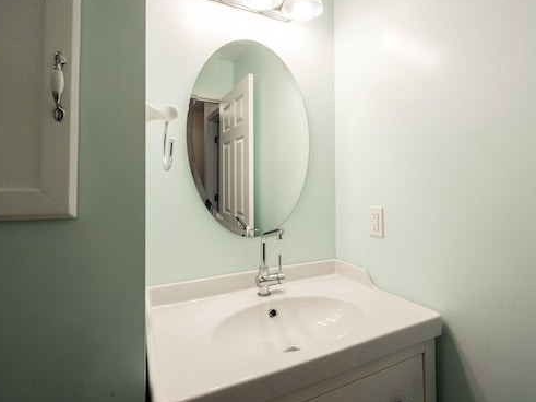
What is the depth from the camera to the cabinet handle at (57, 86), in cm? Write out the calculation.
Edge pixels: (59, 51), (57, 121)
Real size across the line of sight ≈ 11.5 cm
Size in the image = √((59 - 57)² + (121 - 51)²) = 70 px
Focal length ≈ 270 px
Distance from the camera = focal length × real size / size in the image = 270 × 11.5 / 70 = 44.4 cm
